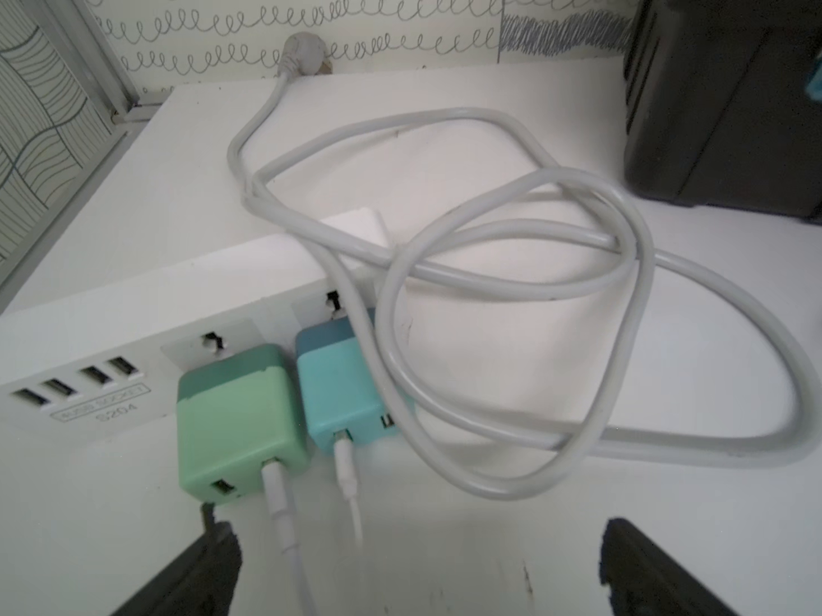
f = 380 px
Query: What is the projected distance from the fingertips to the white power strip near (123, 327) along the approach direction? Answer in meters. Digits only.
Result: 0.065
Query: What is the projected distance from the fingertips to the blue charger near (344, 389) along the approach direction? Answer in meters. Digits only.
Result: 0.058
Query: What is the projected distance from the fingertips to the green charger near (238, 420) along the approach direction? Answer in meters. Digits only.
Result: 0.050
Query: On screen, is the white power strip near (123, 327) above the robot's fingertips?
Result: yes
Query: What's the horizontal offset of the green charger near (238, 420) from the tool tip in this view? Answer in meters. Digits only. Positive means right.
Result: -0.069
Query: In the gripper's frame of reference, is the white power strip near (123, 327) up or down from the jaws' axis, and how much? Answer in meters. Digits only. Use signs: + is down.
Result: -0.024
